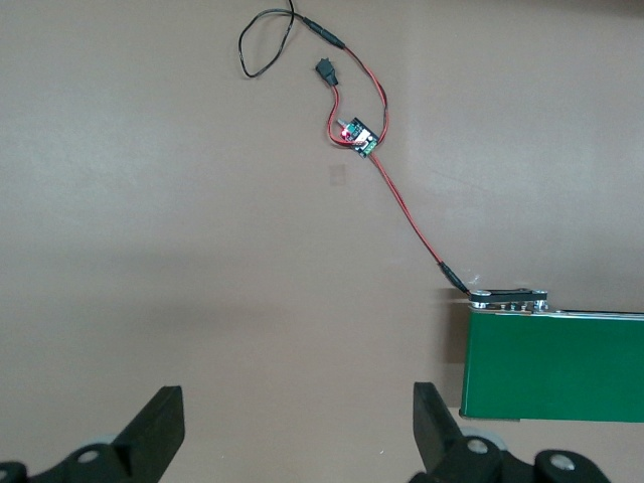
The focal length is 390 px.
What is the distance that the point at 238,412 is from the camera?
60.3 centimetres

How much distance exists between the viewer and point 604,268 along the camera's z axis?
589 millimetres

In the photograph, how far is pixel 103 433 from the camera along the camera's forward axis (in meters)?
0.602

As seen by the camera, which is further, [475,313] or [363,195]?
[363,195]

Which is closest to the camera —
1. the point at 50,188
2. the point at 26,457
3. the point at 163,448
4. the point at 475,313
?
the point at 163,448

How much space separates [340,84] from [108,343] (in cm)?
51.7

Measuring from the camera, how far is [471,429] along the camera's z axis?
1.995 ft

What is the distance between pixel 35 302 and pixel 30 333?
4.9 cm

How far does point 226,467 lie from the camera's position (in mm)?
612

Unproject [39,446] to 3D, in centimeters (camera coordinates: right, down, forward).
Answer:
(-44.3, 31.1, 60.2)

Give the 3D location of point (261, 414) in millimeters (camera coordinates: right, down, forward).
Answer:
(-100, 261, 604)

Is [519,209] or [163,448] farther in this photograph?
[519,209]

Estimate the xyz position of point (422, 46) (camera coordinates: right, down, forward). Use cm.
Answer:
(13.7, -28.2, 54.8)

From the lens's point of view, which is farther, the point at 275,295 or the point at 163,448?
the point at 275,295

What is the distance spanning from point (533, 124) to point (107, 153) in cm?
61.8

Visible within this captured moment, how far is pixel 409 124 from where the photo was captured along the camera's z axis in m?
0.560

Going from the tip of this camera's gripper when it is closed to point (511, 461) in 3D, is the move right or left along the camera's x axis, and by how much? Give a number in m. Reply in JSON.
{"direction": "right", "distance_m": 0.060}

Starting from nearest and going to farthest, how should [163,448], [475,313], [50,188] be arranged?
[163,448], [475,313], [50,188]

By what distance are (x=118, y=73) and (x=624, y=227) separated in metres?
0.774

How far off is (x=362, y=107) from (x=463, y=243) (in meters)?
0.248

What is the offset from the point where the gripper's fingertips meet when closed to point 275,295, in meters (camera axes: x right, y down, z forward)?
(-0.064, 0.012, 0.420)

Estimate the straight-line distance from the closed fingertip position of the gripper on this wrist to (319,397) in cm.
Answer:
47.2

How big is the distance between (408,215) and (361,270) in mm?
105

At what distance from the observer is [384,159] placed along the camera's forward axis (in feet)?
1.853

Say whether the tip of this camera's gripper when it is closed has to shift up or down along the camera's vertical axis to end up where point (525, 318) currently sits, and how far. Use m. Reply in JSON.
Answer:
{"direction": "down", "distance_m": 0.036}

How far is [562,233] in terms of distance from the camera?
0.582m

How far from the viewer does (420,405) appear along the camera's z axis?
0.139 m
